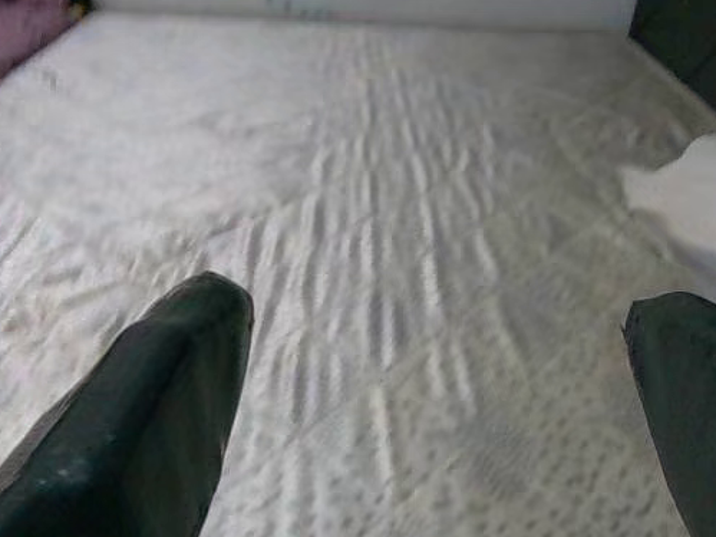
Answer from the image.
- distance from camera to pixel (x=580, y=369)?
- Maybe 54.7 cm.
- distance from camera to pixel (x=213, y=91)?
- Maybe 101.9 cm.
- distance from camera to pixel (x=411, y=217)?
- Maybe 74.0 cm.
- distance from camera to pixel (x=515, y=328)?
- Maybe 59.0 cm.
- distance from camera to pixel (x=688, y=468)?
- Maybe 8.1 cm.
- distance from camera to pixel (x=507, y=108)?
- Maybe 100.4 cm.
- Kindly provide the distance between pixel (x=580, y=369) and pixel (x=213, y=91).
- Around 77.3 cm, point to point.
- Say the depth of pixel (x=148, y=287).
- About 62.7 cm from the camera.
